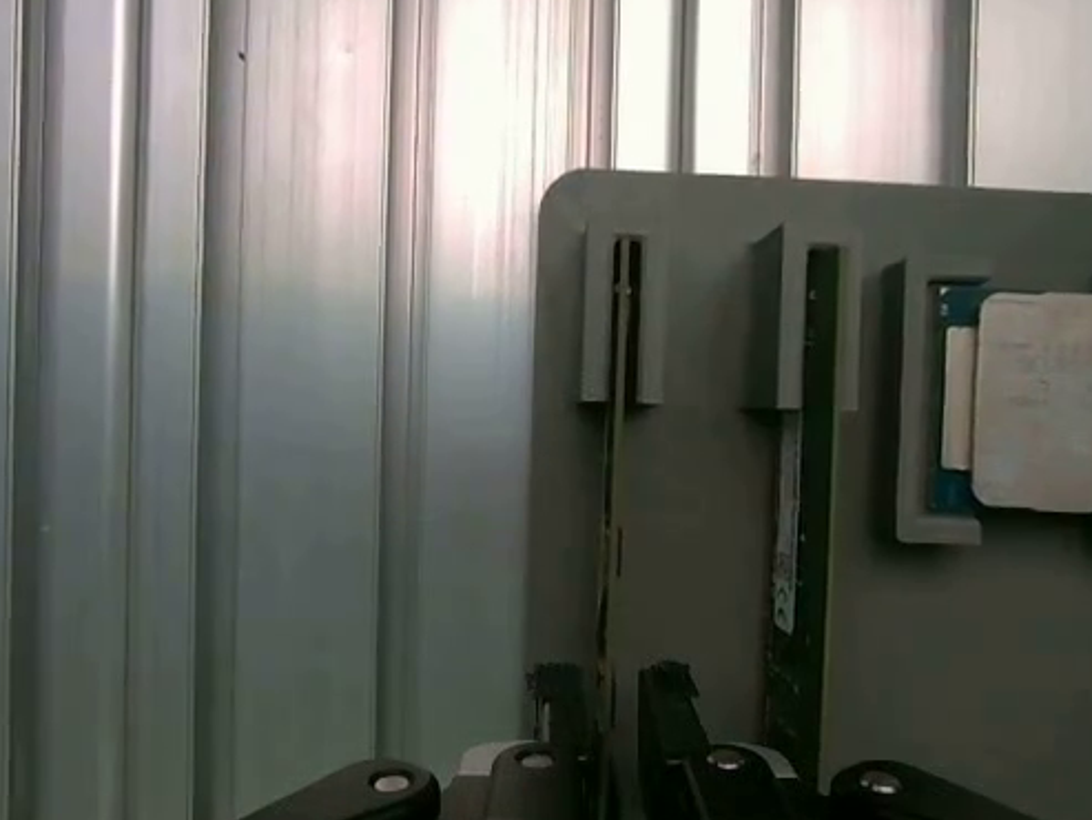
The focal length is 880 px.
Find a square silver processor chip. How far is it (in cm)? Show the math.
Position in the image: (1068, 422)
Edge pixels: (1064, 513), (1076, 296)
Size in pixels = √((1076 - 1064)² + (513 - 296)²) = 217 px
Actual size ≈ 4.3 cm
Distance from the camera = focal length · actual size / size in pixels = 880 · 4.3 / 217 = 17.4 cm
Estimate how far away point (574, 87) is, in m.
0.191
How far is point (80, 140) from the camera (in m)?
0.187
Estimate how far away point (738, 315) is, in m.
0.183
